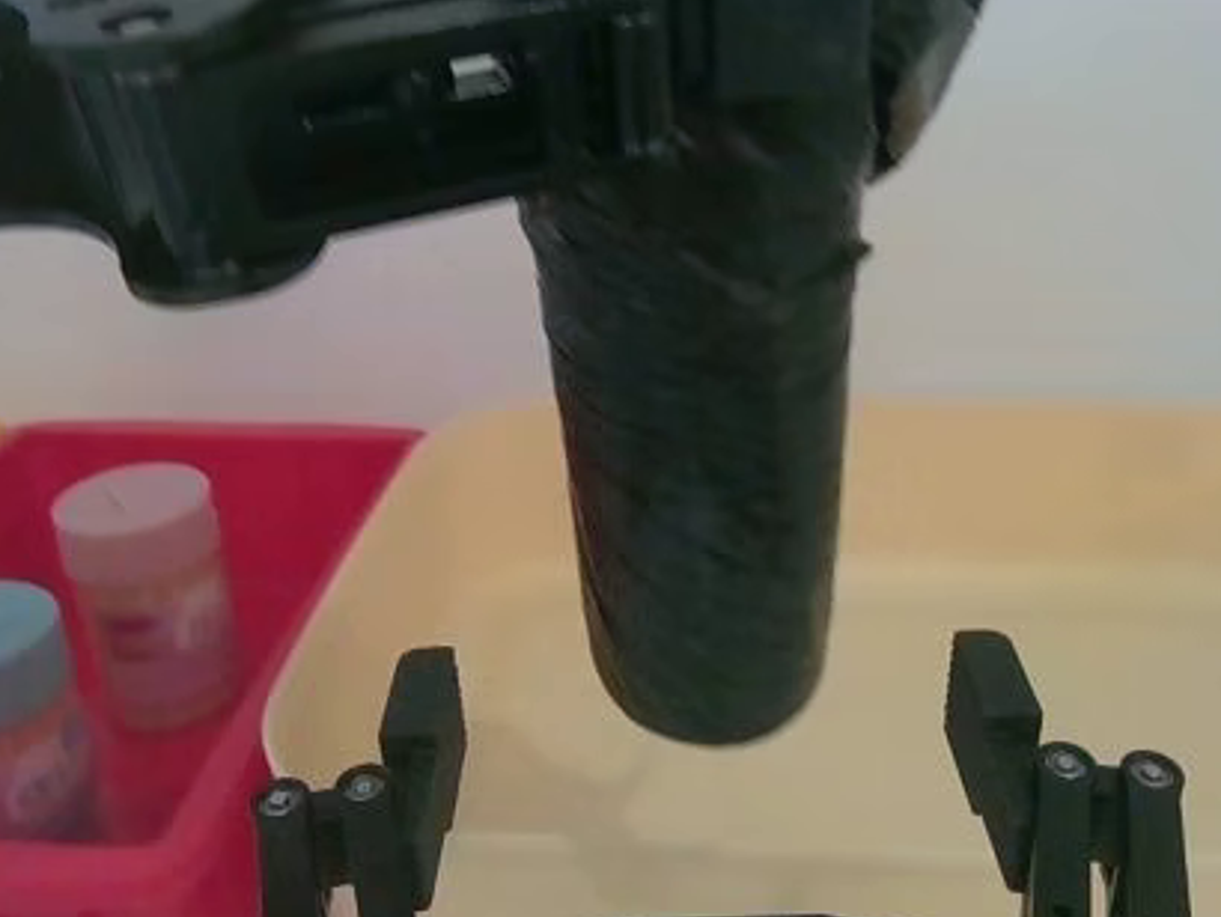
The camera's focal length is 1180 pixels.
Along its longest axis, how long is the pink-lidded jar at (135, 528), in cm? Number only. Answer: 9.0
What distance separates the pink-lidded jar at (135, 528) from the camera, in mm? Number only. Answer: 371
